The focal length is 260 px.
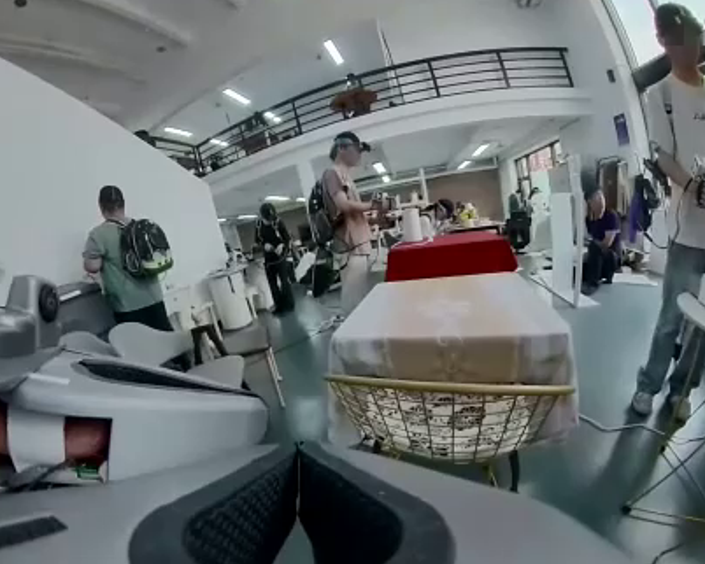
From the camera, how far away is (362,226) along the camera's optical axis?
188.1 centimetres

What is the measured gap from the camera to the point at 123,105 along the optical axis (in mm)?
3253

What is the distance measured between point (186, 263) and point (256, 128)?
347.9 centimetres

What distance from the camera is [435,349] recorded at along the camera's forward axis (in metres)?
0.64

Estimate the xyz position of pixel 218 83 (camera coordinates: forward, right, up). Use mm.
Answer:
(3808, -2194, 3662)

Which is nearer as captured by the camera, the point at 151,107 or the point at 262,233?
the point at 262,233

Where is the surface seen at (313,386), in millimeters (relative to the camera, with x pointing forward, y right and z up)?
(1644, -246, -689)

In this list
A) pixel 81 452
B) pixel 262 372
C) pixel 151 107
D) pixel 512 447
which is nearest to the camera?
pixel 81 452

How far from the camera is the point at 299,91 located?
175.57 inches

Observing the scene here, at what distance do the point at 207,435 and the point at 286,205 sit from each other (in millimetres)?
5556

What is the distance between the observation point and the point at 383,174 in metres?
5.43

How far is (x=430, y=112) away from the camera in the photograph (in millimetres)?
3898

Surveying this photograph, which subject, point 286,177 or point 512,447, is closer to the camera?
point 512,447

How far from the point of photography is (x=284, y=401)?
1491 millimetres

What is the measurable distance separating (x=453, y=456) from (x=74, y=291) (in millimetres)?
1866

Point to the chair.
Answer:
(449, 412)

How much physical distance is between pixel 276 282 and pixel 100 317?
224.7 centimetres

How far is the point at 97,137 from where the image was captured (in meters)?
1.59
